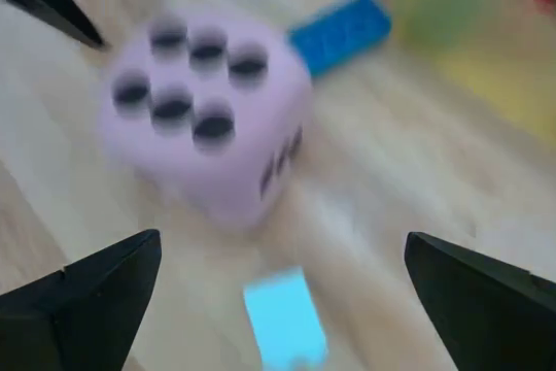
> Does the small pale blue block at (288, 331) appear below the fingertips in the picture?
yes
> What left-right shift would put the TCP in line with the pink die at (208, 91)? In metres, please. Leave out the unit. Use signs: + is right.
-0.030
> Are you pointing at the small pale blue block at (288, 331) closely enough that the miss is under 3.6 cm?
no
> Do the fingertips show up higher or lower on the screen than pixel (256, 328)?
higher
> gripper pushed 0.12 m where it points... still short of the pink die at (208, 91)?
no
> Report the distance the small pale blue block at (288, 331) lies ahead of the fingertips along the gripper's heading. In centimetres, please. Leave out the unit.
3.2
